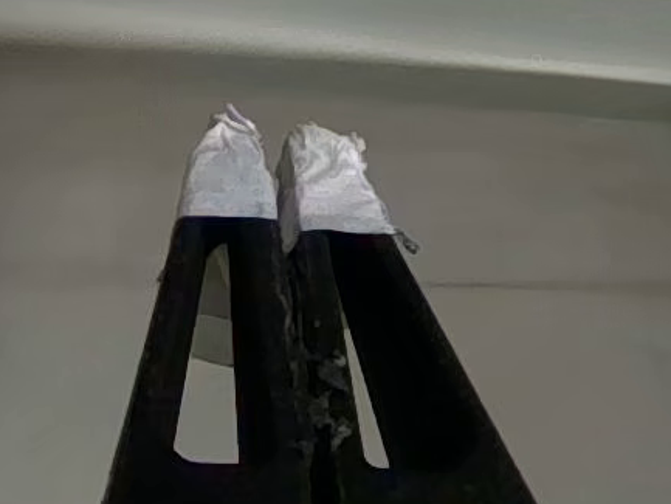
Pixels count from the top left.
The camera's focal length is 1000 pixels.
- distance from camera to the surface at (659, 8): 1.069 m.
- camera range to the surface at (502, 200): 1.116 m.
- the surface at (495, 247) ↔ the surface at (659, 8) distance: 0.294 m.
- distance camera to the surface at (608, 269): 1.131 m.
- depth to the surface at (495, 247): 1.090 m.
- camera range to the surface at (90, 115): 0.977 m.
